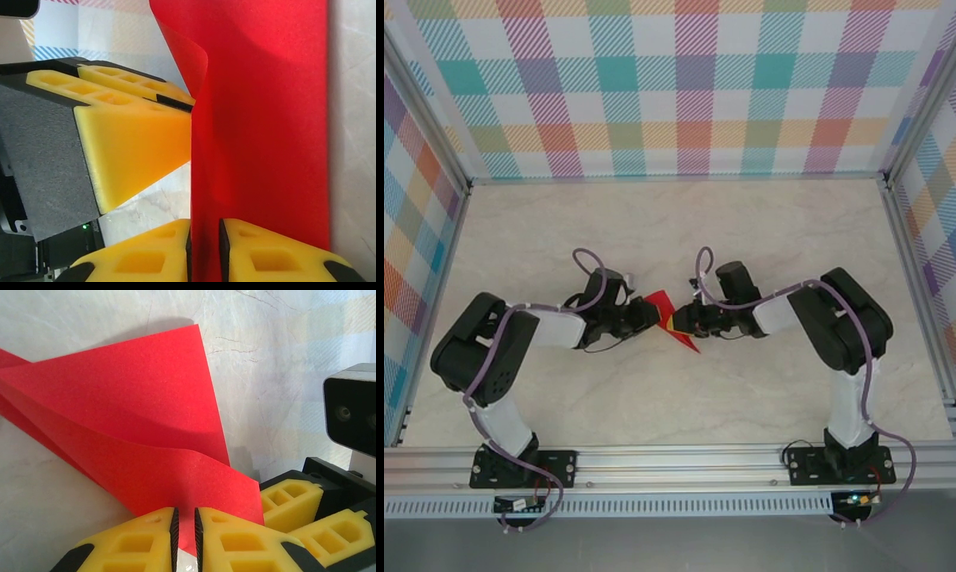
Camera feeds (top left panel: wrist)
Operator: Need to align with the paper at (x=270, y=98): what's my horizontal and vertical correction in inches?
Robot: Right 0.8 inches, up 1.7 inches
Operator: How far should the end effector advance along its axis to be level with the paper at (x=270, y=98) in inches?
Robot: Approx. 0.6 inches
